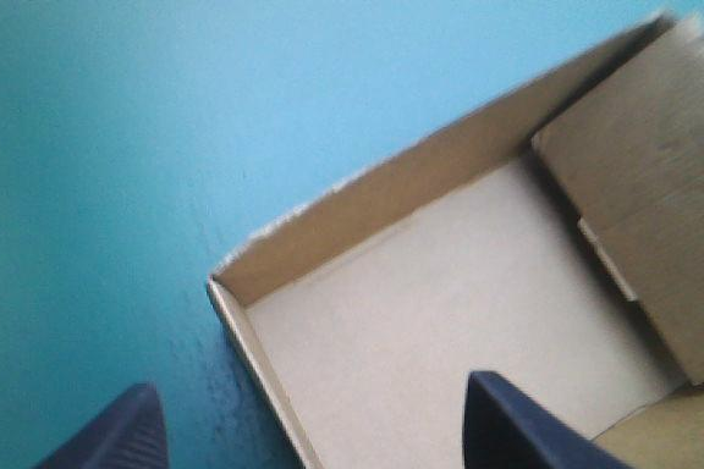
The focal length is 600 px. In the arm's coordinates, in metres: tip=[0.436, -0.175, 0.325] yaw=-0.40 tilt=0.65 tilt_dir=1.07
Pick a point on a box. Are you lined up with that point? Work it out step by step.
Box: at (444, 265)
Going straight down, the gripper lands at: (281, 436)
Offset right in the picture ≈ 0.110 m
Offset up in the picture ≈ 0.109 m
Picture right, in the arm's axes = (cos(yaw), sin(yaw)) = (cos(-0.40), sin(-0.40)) = (0.921, -0.389)
Picture up, in the arm's axes = (-sin(yaw), cos(yaw)) = (0.389, 0.921)
Move = offset right × picture right + offset up × picture up = 0.110 × (0.921, -0.389) + 0.109 × (0.389, 0.921) = (0.144, 0.058) m
Goal = tip + move = (0.436, -0.175) + (0.144, 0.058) = (0.580, -0.117) m
Length of the move = √(0.144² + 0.058²) = 0.155 m
Lined up (within 0.02 m)? 0.155 ≥ 0.02, so no
